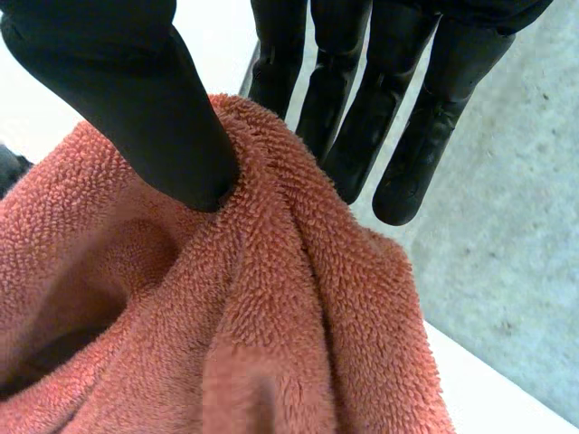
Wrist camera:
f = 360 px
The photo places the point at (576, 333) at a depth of 53.1 centimeters.
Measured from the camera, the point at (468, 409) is 45.4 centimeters away.
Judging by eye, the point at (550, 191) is 55.1 centimeters from the camera.
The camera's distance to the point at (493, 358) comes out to 59.6 centimeters.
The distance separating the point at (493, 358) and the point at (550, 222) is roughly 24.3 centimeters.
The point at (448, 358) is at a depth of 56.0 centimeters.
